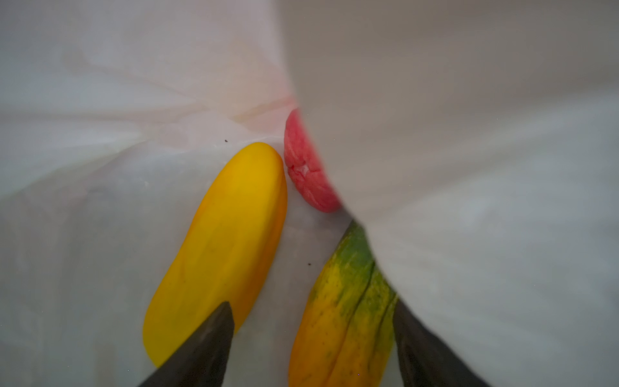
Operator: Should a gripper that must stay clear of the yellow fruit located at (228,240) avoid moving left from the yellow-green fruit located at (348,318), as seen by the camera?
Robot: yes
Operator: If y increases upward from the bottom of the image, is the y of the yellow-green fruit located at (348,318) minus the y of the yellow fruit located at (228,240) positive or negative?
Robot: negative
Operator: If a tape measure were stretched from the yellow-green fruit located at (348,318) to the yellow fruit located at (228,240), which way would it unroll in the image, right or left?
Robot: left
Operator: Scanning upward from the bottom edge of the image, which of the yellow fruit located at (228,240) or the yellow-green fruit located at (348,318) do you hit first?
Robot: the yellow-green fruit
